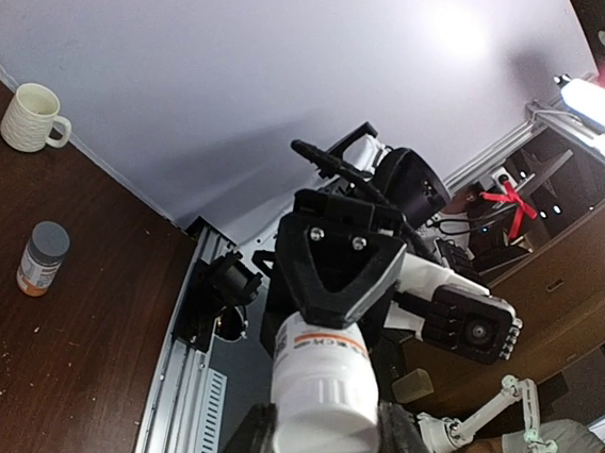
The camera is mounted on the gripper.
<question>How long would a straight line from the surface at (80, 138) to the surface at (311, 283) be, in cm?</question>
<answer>76.7</answer>
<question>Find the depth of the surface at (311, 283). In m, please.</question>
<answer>0.133</answer>
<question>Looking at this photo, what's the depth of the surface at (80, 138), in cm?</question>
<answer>67.7</answer>
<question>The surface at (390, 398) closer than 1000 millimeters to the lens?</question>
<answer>No</answer>
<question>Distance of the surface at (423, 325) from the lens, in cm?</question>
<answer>18.8</answer>
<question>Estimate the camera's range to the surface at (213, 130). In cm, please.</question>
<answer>67.9</answer>
